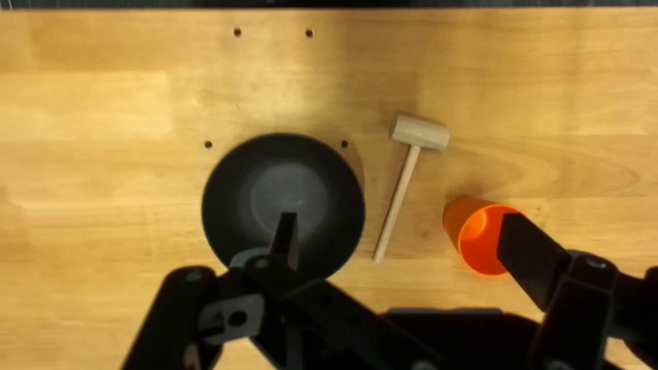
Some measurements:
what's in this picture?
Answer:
a black bowl, a small wooden mallet and an orange cup are on a light wooden surface, with dark gripper parts along the bottom.
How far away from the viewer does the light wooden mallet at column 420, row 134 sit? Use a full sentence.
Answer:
The light wooden mallet at column 420, row 134 lies at roughly 41.6 cm from the camera.
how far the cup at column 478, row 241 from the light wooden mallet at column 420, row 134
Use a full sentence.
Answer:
Measured in 3D, the distance from the cup at column 478, row 241 to the light wooden mallet at column 420, row 134 is 14.9 cm.
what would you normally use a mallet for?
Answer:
hitting or tapping things
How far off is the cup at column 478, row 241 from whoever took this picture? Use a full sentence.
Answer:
Seen from the camera, the cup at column 478, row 241 lies at a depth of 45.0 cm.
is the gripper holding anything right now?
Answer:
no, its fingers are open and not gripping anything.
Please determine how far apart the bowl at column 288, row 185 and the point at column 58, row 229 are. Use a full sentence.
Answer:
The direct distance between the bowl at column 288, row 185 and the point at column 58, row 229 works out to 28.7 cm.
